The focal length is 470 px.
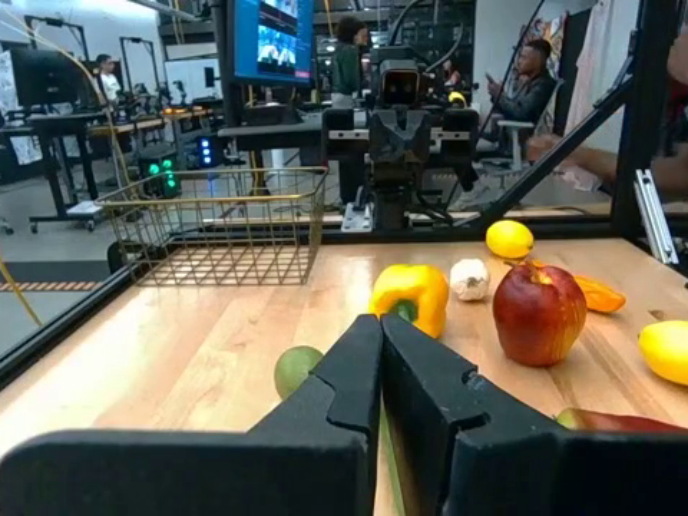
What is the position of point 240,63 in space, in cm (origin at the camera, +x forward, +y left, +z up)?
(125.4, 28.1, 52.5)

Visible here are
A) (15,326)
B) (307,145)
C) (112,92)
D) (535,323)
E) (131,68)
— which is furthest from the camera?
(131,68)

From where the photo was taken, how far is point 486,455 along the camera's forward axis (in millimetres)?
51

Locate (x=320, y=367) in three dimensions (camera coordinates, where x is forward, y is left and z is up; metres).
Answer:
(0.078, 0.004, -0.018)

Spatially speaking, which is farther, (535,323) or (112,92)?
(112,92)

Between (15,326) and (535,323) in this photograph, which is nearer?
(535,323)

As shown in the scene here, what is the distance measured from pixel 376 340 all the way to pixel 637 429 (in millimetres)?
276

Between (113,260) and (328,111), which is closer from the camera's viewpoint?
(328,111)

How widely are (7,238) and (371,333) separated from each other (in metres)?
5.014

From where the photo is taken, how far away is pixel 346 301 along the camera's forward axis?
557 millimetres

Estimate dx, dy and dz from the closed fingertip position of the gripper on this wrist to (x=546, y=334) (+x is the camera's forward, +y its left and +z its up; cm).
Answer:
(27.0, -15.7, -4.2)

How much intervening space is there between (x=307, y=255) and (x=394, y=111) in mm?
257

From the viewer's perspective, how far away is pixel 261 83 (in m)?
1.406

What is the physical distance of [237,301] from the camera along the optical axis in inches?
22.48

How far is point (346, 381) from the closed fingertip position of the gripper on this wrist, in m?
0.039

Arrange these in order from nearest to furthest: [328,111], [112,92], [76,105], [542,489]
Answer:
[542,489]
[328,111]
[76,105]
[112,92]

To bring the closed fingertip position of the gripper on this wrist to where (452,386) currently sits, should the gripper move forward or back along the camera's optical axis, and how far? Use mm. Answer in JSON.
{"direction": "back", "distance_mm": 39}

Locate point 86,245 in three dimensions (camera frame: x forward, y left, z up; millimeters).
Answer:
(3793, 2128, 100)

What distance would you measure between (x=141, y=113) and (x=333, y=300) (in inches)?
192.62

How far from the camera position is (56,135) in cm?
393.7

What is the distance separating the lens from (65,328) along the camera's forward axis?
1.659 ft

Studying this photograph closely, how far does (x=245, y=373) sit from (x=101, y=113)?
4.552 m

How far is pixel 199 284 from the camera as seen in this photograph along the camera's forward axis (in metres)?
0.630

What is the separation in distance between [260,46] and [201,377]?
1.195m

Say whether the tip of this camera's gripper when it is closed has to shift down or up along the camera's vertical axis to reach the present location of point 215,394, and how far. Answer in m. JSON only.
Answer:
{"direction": "down", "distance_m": 0.097}

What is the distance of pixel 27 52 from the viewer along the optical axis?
139.79 inches

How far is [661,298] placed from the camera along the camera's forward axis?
0.525 meters
